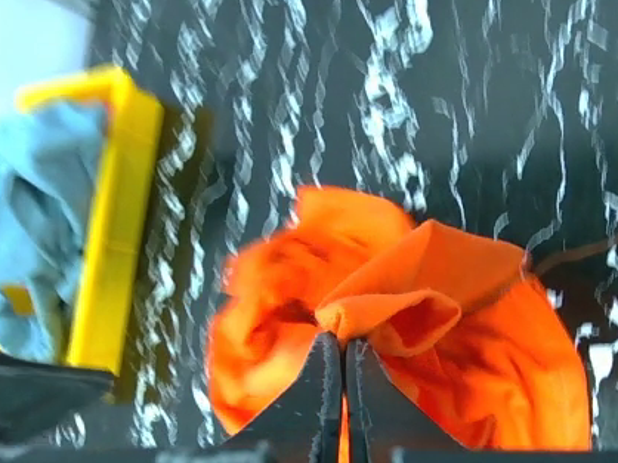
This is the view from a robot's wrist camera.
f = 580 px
Operator: Quick one: depth of the surface at (x=161, y=104)?
Robot: Roughly 0.688 m
Operator: Quick one: depth of the surface at (x=481, y=48)?
Robot: Roughly 0.430 m
Operator: Quick one: depth of the surface at (x=11, y=93)?
Robot: Roughly 0.804 m
Operator: Quick one: depth of the surface at (x=104, y=262)?
Robot: Roughly 0.626 m
Operator: Quick one: depth of the surface at (x=40, y=386)?
Robot: Roughly 0.378 m
Operator: Quick one: depth of the surface at (x=540, y=116)?
Robot: Roughly 0.389 m
Operator: Estimate the real-world distance between the surface at (x=11, y=93) and the surface at (x=187, y=114).
Robot: Roughly 0.305 m
Operator: Find the distance between the surface at (x=187, y=114) and the camera.
Robot: Roughly 0.653 m
